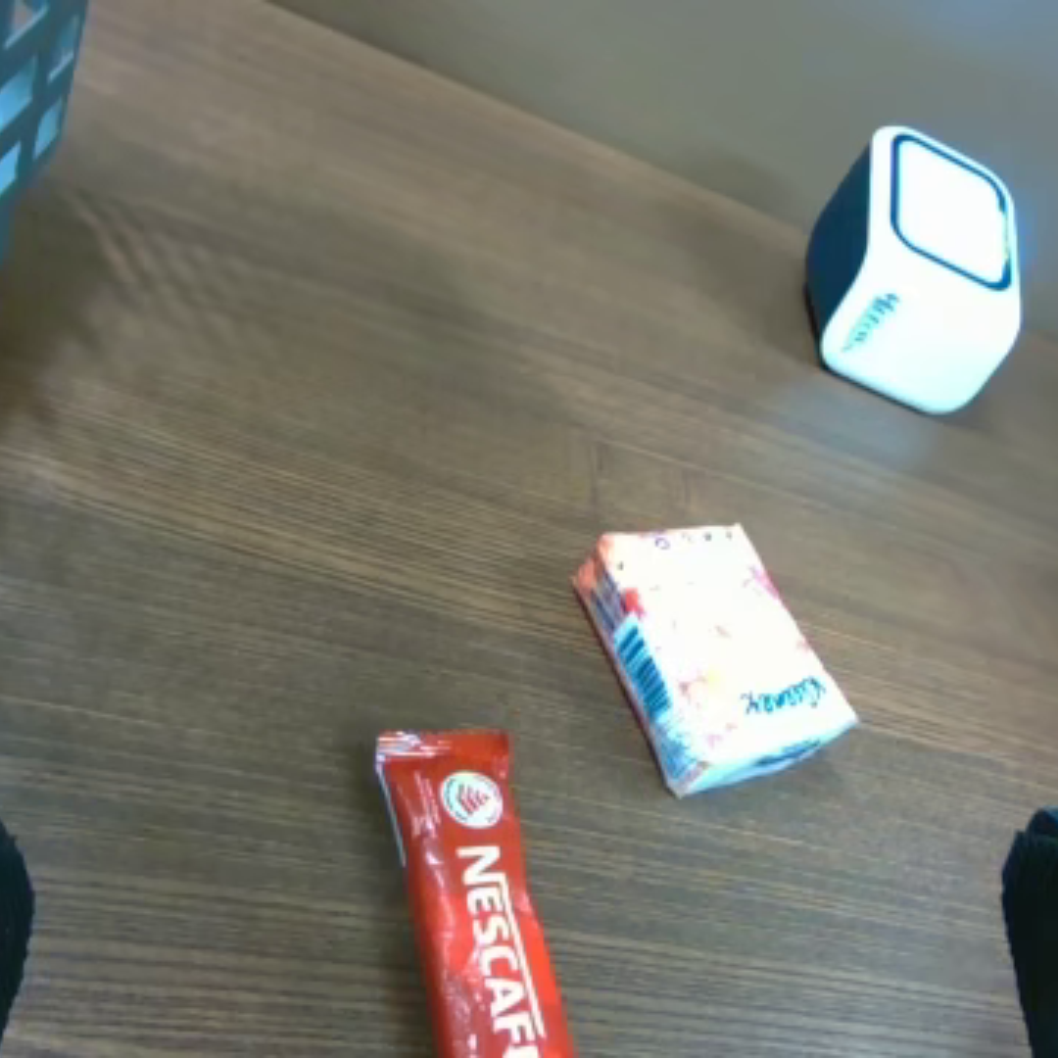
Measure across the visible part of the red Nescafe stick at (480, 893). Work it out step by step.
True span ≈ 2.5 cm
Endpoints: (413, 908), (525, 884)
Span in the image = √((525 - 413)² + (908 - 884)²) = 115 px
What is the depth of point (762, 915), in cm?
24.4
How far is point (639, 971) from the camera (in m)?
0.22
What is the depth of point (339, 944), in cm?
19.8
